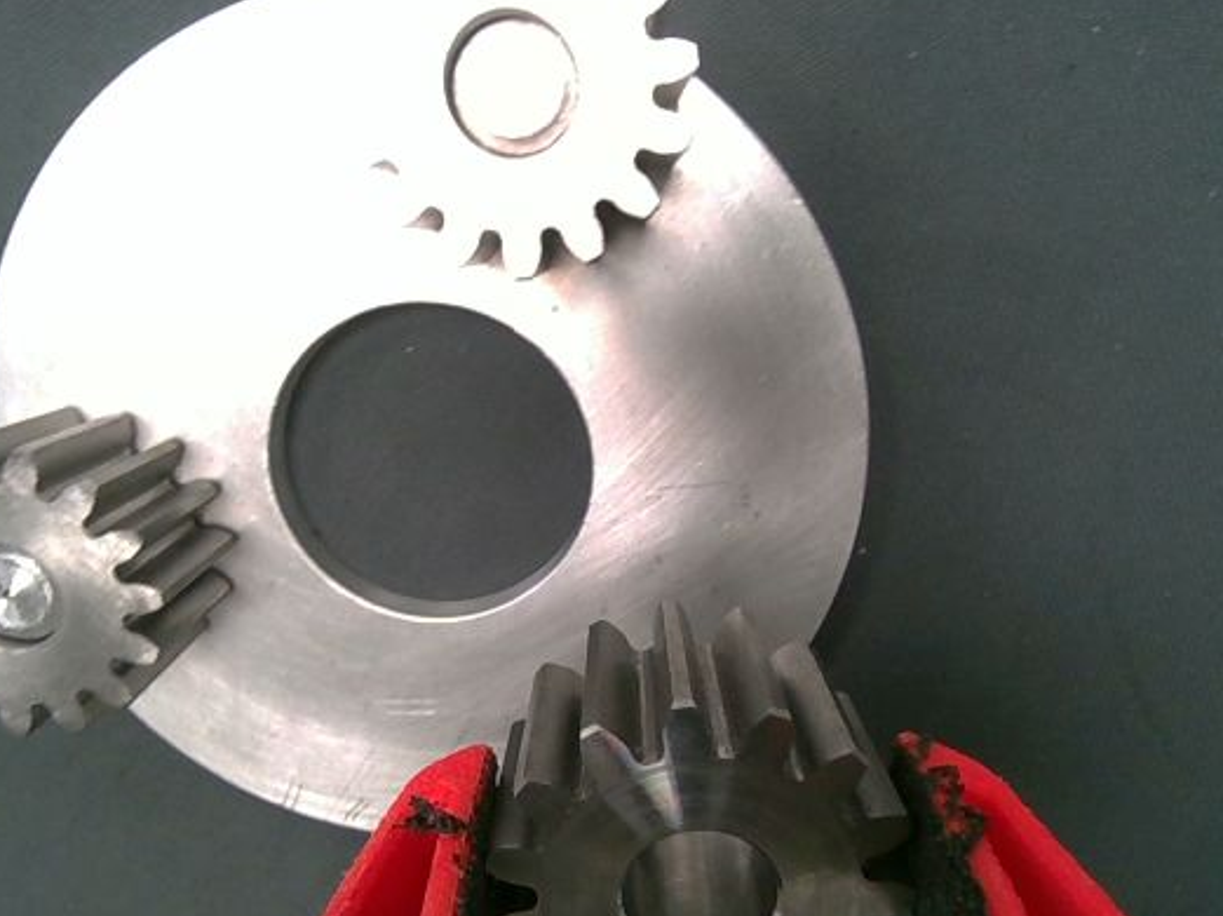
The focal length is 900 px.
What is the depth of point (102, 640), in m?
0.117
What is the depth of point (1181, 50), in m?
0.134
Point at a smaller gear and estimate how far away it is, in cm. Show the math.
Position in the image: (41, 574)
Edges: (44, 416), (44, 717)
Size in the image = 717 - 416 = 301 px
Actual size ≈ 4.1 cm
Distance from the camera = focal length * actual size / size in the image = 900 * 4.1 / 301 = 12.3 cm
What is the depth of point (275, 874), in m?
0.166
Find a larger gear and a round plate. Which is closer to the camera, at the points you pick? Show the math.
Larger gear: at (698, 809), depth ≈ 8.2 cm
Round plate: at (203, 229), depth ≈ 13.0 cm
Comparison: 8.2 < 13.0
Answer: larger gear
